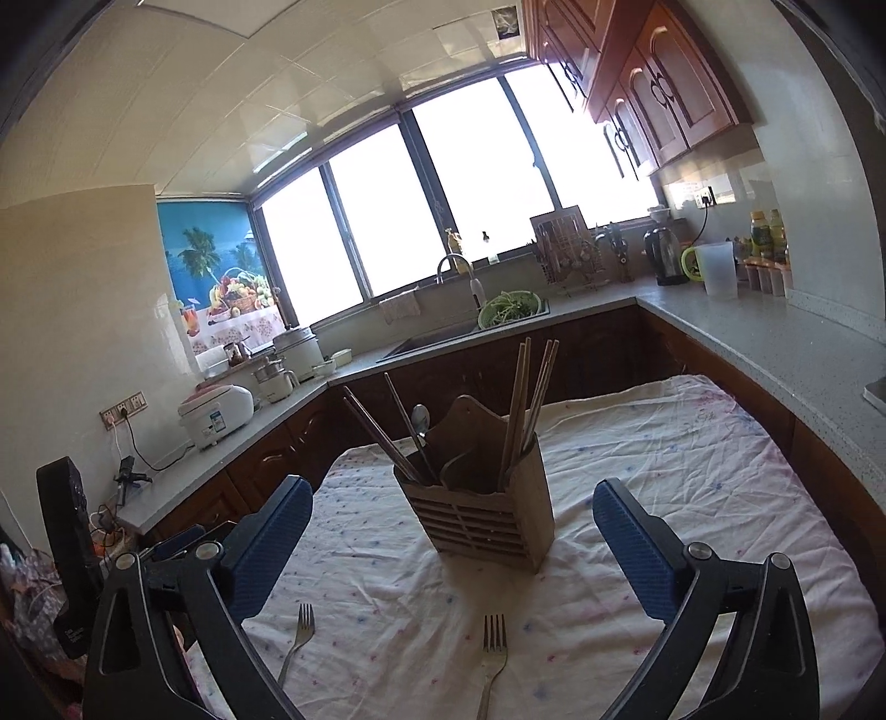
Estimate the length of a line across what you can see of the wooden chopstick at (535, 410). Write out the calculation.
Actual span ≈ 10.6 cm
Edges: (524, 452), (554, 341)
Span in the image = √((554 − 524)² + (452 − 341)²) = 115 px
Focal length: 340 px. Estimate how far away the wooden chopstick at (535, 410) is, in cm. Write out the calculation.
Distance = focal length × actual span / span in the image = 340 × 10.6 / 115 = 31.3 cm
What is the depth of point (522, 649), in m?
0.230
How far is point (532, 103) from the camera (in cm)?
150.2
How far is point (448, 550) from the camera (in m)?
0.388
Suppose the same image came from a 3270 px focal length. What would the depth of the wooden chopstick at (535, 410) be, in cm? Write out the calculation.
Distance = focal length × actual span / span in the image = 3270 × 10.6 / 115 = 301.4 cm
